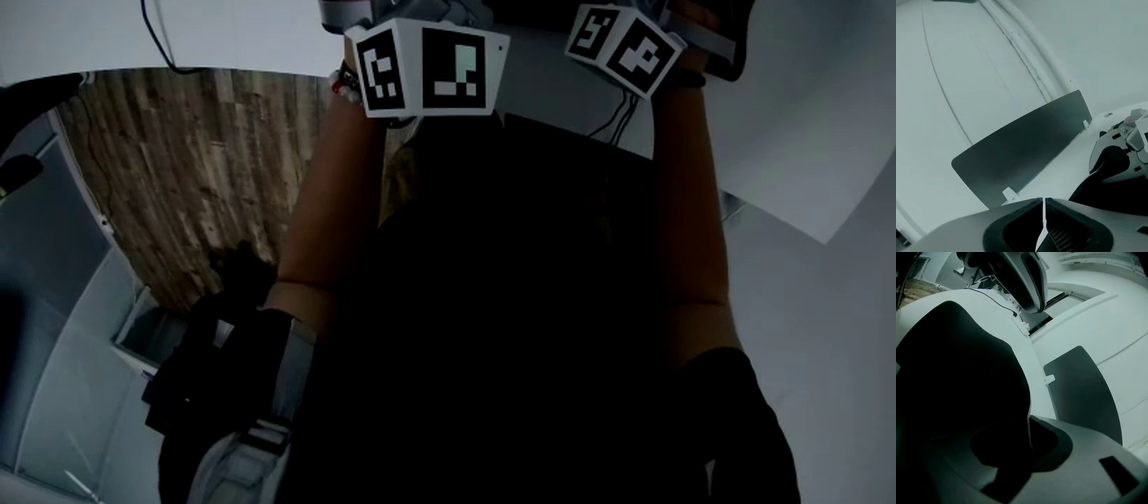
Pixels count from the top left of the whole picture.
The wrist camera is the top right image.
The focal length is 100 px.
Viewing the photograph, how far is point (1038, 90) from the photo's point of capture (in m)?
0.730

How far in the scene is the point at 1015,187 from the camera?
14.61 inches

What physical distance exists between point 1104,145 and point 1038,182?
1.027 feet

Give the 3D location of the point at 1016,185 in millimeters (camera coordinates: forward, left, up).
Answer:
(374, 30, -234)

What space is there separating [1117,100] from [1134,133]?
658 mm

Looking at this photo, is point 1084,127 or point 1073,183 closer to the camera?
point 1073,183

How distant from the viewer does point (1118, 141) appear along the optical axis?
0.410ft

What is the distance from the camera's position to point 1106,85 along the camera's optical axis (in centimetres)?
54.4

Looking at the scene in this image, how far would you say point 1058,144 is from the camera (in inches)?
19.14

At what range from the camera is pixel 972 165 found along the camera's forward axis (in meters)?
0.337

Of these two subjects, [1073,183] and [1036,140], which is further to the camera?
[1036,140]

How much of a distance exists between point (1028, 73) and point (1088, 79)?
41.8 centimetres

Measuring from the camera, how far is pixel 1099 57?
0.519 metres

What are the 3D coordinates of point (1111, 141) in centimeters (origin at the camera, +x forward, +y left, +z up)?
(13.5, -14.8, -2.1)

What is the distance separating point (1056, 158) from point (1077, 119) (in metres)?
0.281

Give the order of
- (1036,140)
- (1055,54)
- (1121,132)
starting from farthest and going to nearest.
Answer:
(1055,54) > (1036,140) > (1121,132)

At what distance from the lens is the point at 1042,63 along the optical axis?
741 millimetres
